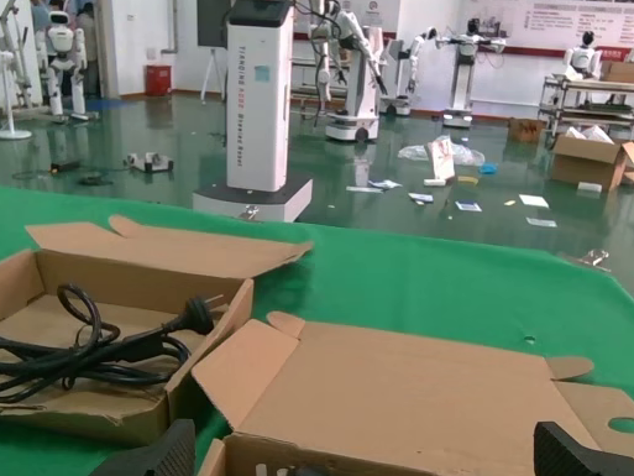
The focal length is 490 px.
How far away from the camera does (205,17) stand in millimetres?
6801

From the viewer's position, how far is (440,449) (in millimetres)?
303

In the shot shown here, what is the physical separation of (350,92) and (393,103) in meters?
1.764

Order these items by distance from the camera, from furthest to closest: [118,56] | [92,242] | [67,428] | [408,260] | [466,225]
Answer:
[118,56] > [466,225] > [408,260] > [92,242] > [67,428]

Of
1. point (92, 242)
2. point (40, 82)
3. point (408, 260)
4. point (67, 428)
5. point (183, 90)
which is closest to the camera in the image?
point (67, 428)

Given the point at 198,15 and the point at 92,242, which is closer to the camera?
the point at 92,242

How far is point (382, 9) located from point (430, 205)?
422.2 centimetres

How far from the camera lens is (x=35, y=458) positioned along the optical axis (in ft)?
1.086

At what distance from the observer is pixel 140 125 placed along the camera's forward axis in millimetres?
5828

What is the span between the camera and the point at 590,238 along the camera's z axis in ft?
10.076

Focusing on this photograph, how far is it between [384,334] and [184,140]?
201.12 inches

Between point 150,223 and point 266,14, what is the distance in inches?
76.49

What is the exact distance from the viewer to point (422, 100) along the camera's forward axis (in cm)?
680.8

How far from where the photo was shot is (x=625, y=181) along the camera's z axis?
4.495m

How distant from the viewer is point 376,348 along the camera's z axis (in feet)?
1.488

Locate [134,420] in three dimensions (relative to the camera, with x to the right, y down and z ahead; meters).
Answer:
(-0.121, 0.121, 0.323)

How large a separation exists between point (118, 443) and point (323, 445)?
6.12 inches

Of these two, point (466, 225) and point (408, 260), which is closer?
point (408, 260)

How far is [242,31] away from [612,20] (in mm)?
5834

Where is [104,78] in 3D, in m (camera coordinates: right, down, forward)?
(-2.880, -2.161, 6.559)

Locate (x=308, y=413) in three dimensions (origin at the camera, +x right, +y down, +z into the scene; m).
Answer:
(-0.006, 0.118, 0.326)

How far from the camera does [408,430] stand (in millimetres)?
320

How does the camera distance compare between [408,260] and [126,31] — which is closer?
[408,260]
